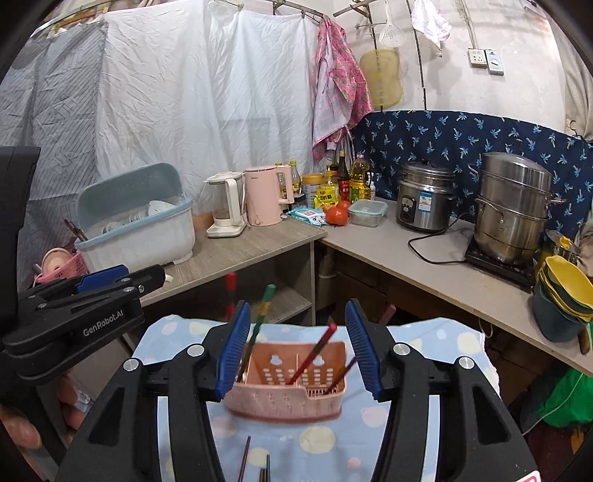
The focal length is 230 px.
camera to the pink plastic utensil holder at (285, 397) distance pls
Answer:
9.4 inches
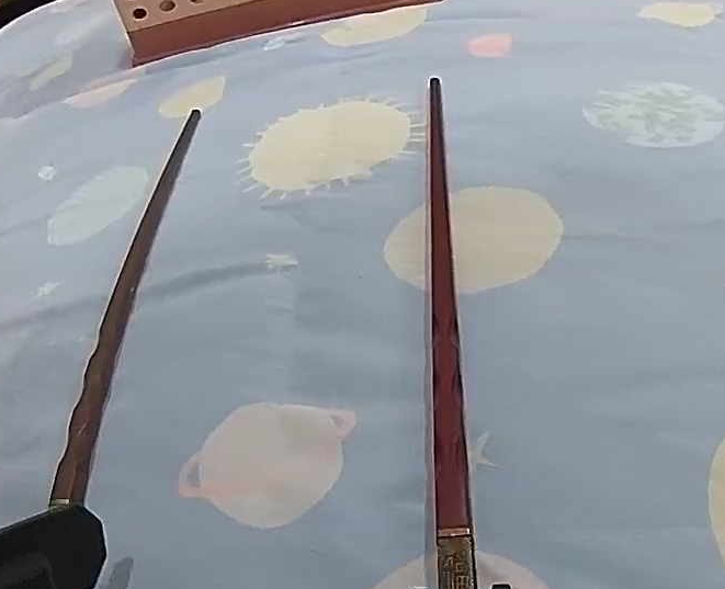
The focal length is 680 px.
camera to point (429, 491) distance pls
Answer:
5.5 inches
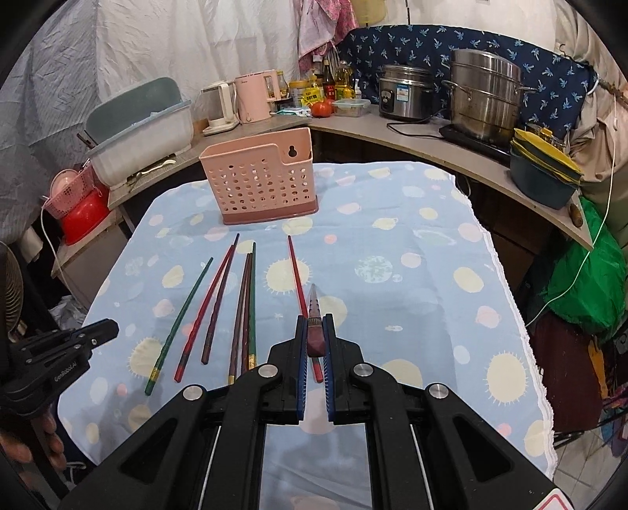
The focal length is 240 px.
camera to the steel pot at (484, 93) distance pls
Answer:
18.8 inches
